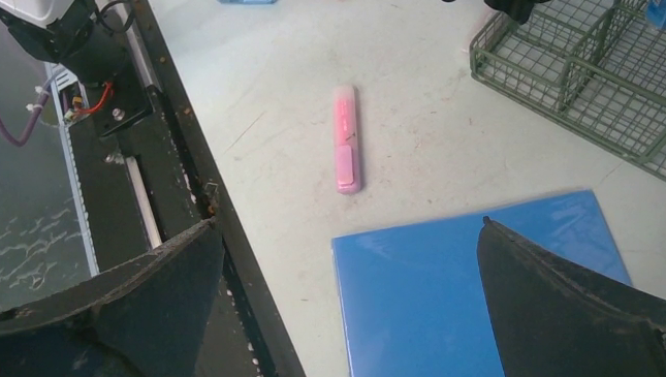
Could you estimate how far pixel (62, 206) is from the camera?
0.510 m or so.
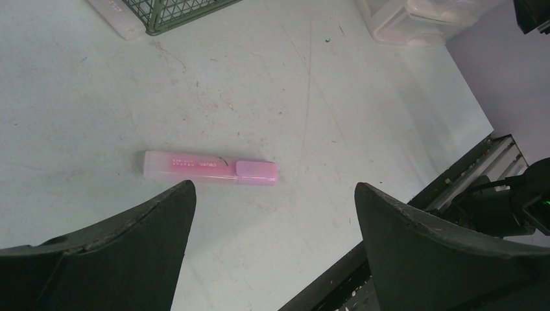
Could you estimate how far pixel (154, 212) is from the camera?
0.102 m or so.
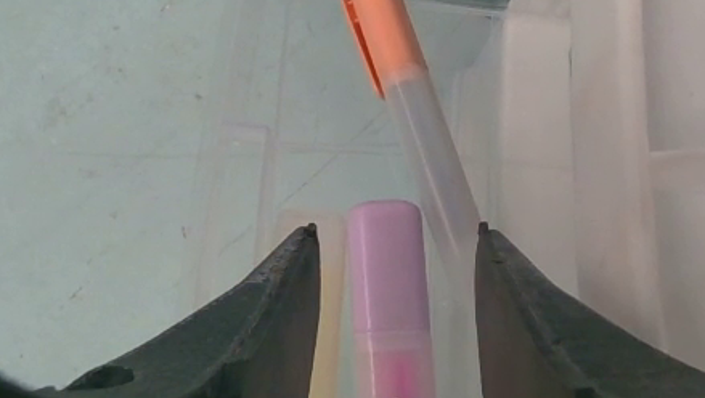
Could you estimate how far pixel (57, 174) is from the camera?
0.365 m or so.
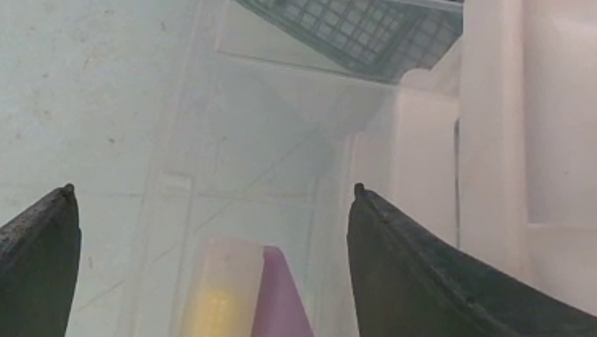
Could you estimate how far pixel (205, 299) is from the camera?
0.223 m or so.
